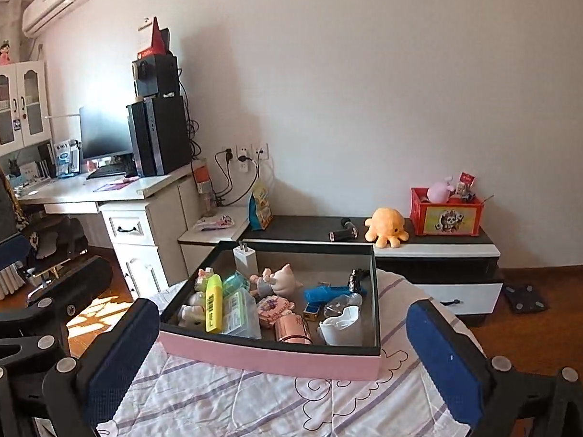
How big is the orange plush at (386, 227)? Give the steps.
Physical size ≈ 15.9 cm
Opposite edges: (386, 208), (386, 246)
Apparent size = 246 - 208 = 38 px
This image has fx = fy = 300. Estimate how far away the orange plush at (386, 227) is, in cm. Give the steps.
Depth = focal length · physical size / apparent size = 300 · 15.9 / 38 = 125.5 cm
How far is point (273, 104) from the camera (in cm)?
137.6
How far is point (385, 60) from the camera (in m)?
1.174
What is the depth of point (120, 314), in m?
1.453
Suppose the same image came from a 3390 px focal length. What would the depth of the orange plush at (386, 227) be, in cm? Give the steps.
Depth = focal length · physical size / apparent size = 3390 · 15.9 / 38 = 1418.4 cm
